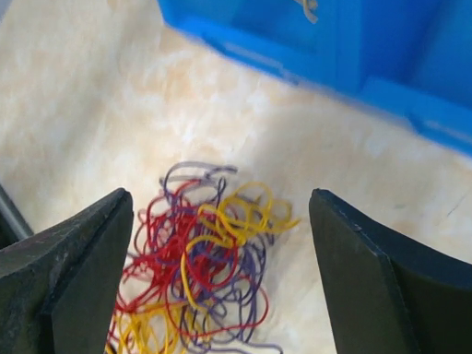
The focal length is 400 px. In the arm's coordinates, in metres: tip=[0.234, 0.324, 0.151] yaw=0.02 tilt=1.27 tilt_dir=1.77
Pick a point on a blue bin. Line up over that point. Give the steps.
Blue bin: pixel (465, 36)
Going straight down, the gripper lands at: (330, 234)
Gap right in the picture ≈ 0.099 m
Gap up in the picture ≈ 0.114 m
Picture right, in the arm's axes = (cos(yaw), sin(yaw)) = (cos(0.02), sin(0.02)) = (1.000, 0.020)
Picture up, in the arm's axes = (-sin(yaw), cos(yaw)) = (-0.020, 1.000)
Move = gap right × picture right + gap up × picture up = 0.099 × (1.000, 0.020) + 0.114 × (-0.020, 1.000) = (0.097, 0.116) m
Goal = tip + move = (0.234, 0.324) + (0.097, 0.116) = (0.331, 0.440) m
Length of the move = √(0.097² + 0.116²) = 0.151 m
Already lined up (within 0.02 m)? 0.151 ≥ 0.02, so no
